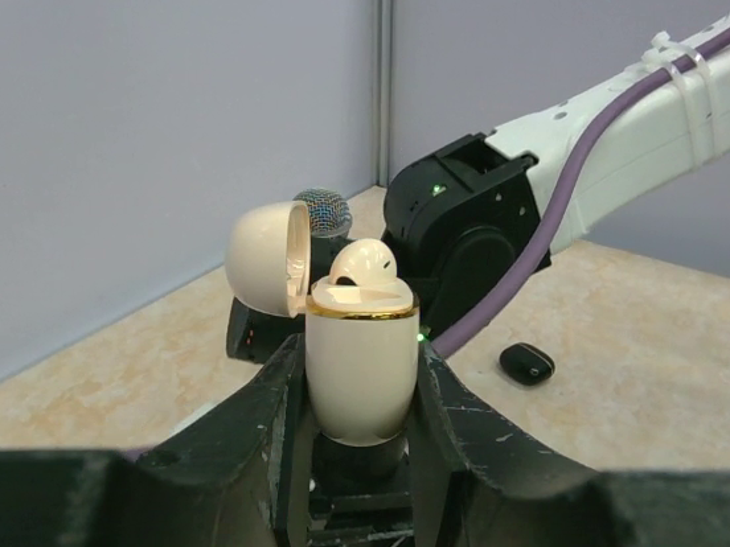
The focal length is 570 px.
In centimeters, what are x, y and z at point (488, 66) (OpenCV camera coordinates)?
(19.8, -33.2, 92.1)

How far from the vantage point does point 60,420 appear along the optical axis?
54.7 centimetres

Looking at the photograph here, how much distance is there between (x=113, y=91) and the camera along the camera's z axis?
64.2 cm

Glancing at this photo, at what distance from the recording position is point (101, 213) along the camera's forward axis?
0.670 m

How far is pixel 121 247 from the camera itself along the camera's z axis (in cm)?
70.4

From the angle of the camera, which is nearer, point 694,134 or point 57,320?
point 694,134

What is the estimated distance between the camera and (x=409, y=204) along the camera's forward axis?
29.0 centimetres

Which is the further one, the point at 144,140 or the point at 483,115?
the point at 483,115

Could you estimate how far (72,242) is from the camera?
65.0cm

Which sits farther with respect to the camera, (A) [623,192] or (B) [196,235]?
(B) [196,235]

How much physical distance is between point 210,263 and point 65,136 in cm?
27.6

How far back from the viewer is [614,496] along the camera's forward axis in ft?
0.106

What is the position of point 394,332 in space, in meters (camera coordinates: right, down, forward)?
(0.005, 0.011, 0.103)

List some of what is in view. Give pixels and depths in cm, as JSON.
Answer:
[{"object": "white charging case", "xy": [359, 379], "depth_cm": 10.3}]

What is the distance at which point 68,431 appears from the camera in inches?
20.98

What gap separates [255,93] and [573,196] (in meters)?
0.632

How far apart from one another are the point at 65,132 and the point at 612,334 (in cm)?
65.4

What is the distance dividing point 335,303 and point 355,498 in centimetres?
24.0
